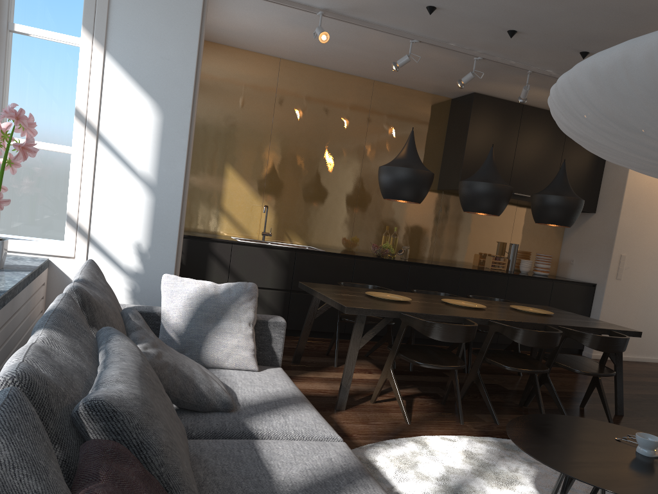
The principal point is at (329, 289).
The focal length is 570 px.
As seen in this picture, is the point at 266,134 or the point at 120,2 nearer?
the point at 120,2

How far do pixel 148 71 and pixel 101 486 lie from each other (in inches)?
103

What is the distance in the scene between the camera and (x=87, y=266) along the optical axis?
2387 mm

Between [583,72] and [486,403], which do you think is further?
[486,403]

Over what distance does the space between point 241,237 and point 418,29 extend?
8.94ft

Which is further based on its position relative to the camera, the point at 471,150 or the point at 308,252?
the point at 471,150

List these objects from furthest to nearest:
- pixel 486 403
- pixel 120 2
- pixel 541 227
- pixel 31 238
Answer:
pixel 31 238, pixel 541 227, pixel 486 403, pixel 120 2

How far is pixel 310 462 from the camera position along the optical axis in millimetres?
1807

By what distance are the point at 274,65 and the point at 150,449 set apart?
5484 mm

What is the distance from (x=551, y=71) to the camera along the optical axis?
16.7 ft

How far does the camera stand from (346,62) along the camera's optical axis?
5.74m

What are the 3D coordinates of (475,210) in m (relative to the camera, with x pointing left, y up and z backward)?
(-1.12, 0.60, -4.34)

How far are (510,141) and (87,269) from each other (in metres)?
5.32

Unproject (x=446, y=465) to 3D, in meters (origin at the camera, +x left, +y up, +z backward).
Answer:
(-0.62, -0.93, -3.00)

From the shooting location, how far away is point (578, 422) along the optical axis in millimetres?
2515

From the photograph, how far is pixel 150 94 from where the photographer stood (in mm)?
2954

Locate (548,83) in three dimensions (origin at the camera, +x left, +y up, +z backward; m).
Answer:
(-2.13, 1.99, -5.51)

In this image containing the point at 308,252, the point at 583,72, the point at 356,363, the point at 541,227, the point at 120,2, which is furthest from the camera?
the point at 541,227

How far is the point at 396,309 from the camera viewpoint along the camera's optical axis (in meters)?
3.79

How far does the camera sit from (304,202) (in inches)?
246

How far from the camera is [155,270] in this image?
3.10 metres

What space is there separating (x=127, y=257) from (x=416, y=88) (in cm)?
444

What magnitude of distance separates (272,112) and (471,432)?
3940mm
